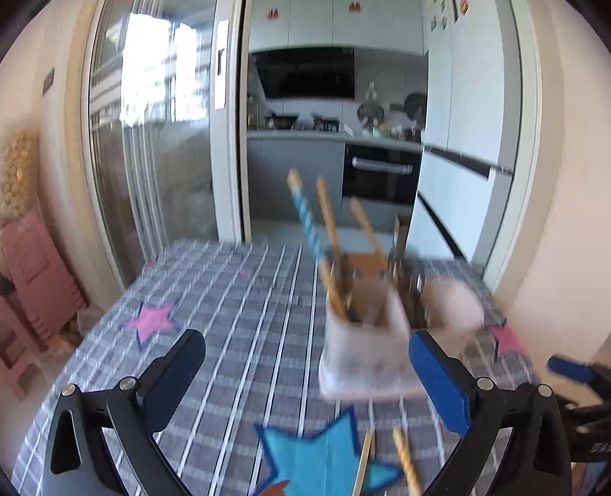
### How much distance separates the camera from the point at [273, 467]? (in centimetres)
16.7 cm.

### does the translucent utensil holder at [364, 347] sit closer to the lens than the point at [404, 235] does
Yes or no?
Yes

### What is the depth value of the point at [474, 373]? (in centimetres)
Approximately 25.2 cm.

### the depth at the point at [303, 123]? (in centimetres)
209.2 cm from the camera.

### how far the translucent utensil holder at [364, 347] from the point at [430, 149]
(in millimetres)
That's roughly 1202 mm.

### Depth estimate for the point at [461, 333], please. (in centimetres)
The camera is 17.6 cm from the point at [461, 333].

